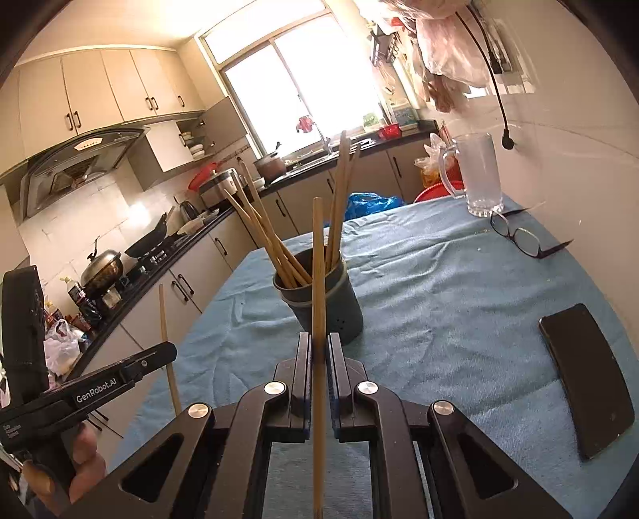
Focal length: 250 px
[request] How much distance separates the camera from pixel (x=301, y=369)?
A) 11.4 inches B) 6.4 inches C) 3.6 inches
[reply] C) 3.6 inches
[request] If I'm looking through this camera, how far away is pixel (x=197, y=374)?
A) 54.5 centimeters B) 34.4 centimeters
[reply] B) 34.4 centimeters
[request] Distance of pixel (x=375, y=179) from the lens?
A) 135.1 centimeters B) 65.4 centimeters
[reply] A) 135.1 centimeters
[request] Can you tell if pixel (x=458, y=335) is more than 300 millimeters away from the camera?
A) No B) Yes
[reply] A) No
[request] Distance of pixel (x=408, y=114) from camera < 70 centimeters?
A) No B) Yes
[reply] A) No
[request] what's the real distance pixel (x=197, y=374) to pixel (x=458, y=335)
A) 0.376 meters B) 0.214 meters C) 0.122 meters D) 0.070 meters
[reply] A) 0.376 meters
